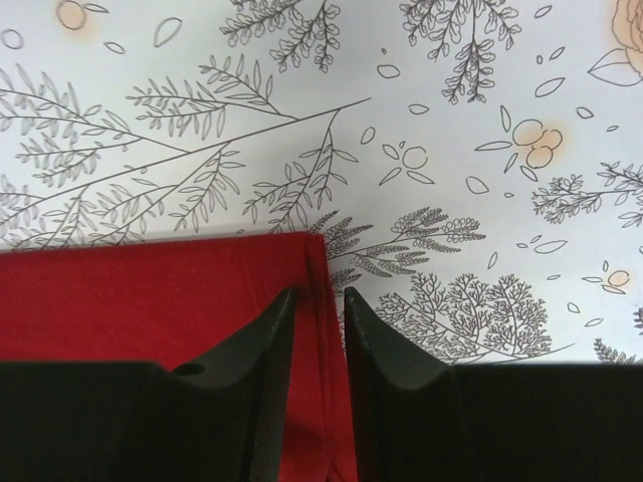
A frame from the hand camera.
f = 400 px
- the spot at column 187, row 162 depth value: 14 cm.
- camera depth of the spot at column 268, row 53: 12 cm.
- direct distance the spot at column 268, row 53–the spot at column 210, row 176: 5 cm.
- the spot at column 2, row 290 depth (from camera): 17 cm.
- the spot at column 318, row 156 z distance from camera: 14 cm.
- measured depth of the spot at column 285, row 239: 15 cm.
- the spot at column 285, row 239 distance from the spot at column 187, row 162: 4 cm.
